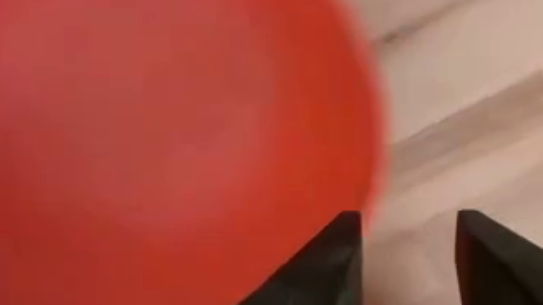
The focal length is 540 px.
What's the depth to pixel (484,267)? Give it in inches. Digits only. 3.3
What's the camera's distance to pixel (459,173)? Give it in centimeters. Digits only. 23.8
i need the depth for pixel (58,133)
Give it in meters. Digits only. 0.207
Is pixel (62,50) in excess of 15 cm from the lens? yes
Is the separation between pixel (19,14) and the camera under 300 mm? yes
